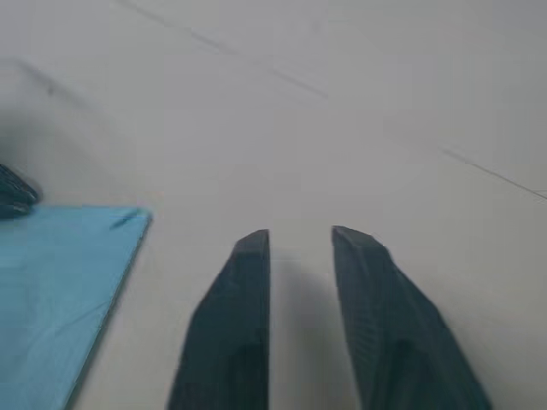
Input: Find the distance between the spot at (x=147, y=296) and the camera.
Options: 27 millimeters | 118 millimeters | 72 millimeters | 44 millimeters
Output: 118 millimeters
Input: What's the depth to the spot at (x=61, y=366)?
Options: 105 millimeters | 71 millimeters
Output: 105 millimeters
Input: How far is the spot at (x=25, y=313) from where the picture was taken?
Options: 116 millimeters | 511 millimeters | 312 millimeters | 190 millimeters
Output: 116 millimeters
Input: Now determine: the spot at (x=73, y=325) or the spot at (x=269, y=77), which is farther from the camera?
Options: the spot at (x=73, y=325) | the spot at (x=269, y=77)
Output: the spot at (x=269, y=77)
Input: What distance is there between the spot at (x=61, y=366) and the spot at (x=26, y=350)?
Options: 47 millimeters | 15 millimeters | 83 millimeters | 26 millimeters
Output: 15 millimeters
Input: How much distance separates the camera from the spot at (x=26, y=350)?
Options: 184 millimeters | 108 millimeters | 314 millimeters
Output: 108 millimeters
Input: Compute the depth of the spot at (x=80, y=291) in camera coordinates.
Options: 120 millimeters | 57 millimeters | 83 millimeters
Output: 120 millimeters
